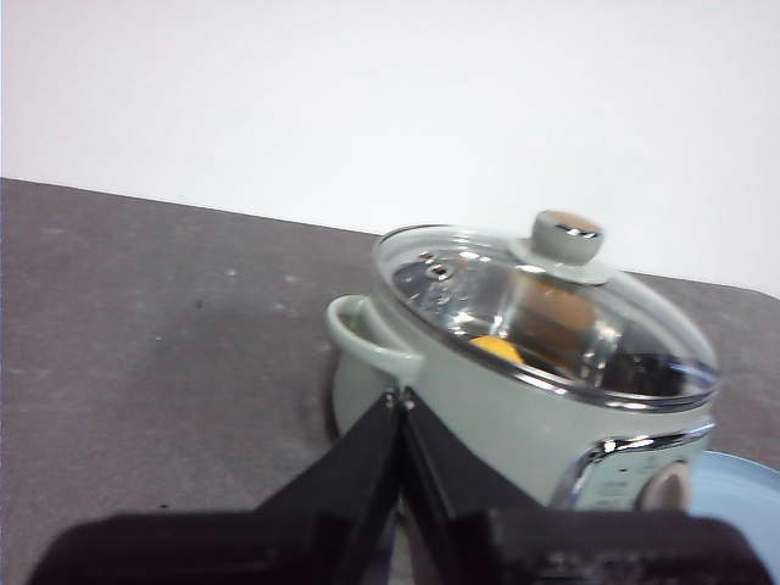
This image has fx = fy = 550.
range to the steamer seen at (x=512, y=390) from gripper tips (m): 0.16
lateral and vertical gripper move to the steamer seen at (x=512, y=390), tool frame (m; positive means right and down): [0.06, 0.07]
